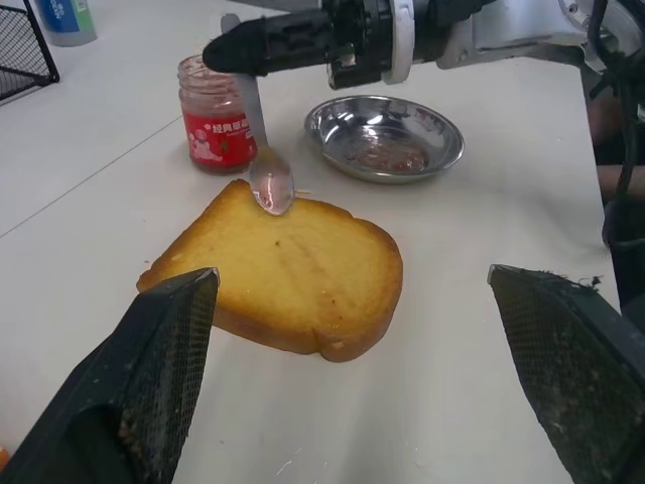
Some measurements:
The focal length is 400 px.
<question>Depth check: which is nearer the camera, point (x=273, y=437) or the round steel dish at (x=383, y=134)?</question>
<answer>point (x=273, y=437)</answer>
<question>What's the camera depth reading for point (x=279, y=444), in cm? Number only.</question>
<answer>18.6</answer>
<question>camera distance: point (x=564, y=214) less than point (x=112, y=357)? (Y/N)</question>
<answer>N</answer>
<question>point (x=158, y=309) vs point (x=104, y=192), which is further away</question>
<answer>point (x=104, y=192)</answer>
